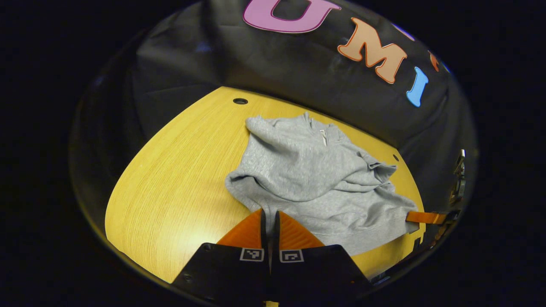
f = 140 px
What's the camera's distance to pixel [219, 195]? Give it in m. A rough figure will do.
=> Around 0.21 meters
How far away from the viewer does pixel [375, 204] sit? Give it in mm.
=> Around 228 millimeters
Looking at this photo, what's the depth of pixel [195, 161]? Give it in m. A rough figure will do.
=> Around 0.24 meters
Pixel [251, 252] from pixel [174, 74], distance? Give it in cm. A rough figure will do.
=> Around 59 centimeters
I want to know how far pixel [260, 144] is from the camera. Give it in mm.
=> Around 277 millimeters
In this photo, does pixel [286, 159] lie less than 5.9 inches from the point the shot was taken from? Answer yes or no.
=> No
